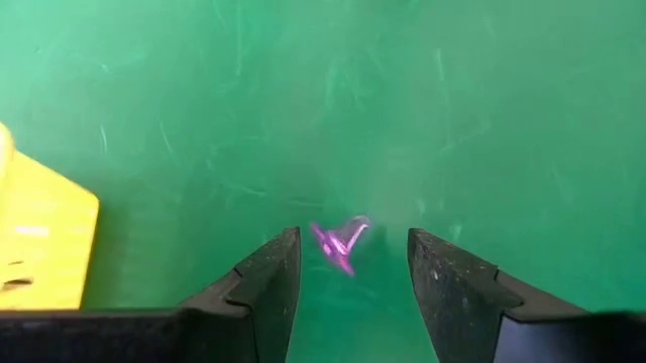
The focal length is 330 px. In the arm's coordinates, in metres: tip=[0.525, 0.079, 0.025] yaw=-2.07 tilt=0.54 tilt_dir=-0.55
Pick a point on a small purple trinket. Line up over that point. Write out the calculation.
Small purple trinket: pixel (335, 240)
Going straight down, the gripper lands at: (350, 242)
Gap right in the picture ≈ -0.006 m
Gap up in the picture ≈ 0.000 m
Picture right, in the arm's axes = (cos(yaw), sin(yaw)) = (cos(-2.07), sin(-2.07)) = (-0.479, -0.878)
Picture up, in the arm's axes = (-sin(yaw), cos(yaw)) = (0.878, -0.479)
Move = gap right × picture right + gap up × picture up = -0.006 × (-0.479, -0.878) + 0.000 × (0.878, -0.479) = (0.003, 0.005) m
Goal = tip + move = (0.525, 0.079) + (0.003, 0.005) = (0.528, 0.084) m
Length of the move = √(0.003² + 0.005²) = 0.006 m
Lined up before the move (within 0.02 m)? 0.006 < 0.02, so yes
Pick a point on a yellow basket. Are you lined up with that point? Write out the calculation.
Yellow basket: pixel (47, 207)
Going straight down, the gripper lands at: (350, 242)
Gap right in the picture ≈ -0.092 m
Gap up in the picture ≈ 0.010 m
Picture right, in the arm's axes = (cos(yaw), sin(yaw)) = (cos(-2.07), sin(-2.07)) = (-0.479, -0.878)
Picture up, in the arm's axes = (-sin(yaw), cos(yaw)) = (0.878, -0.479)
Move = gap right × picture right + gap up × picture up = -0.092 × (-0.479, -0.878) + 0.010 × (0.878, -0.479) = (0.053, 0.076) m
Goal = tip + move = (0.525, 0.079) + (0.053, 0.076) = (0.578, 0.155) m
Length of the move = √(0.053² + 0.076²) = 0.093 m
Lined up (within 0.02 m)? 0.093 ≥ 0.02, so no
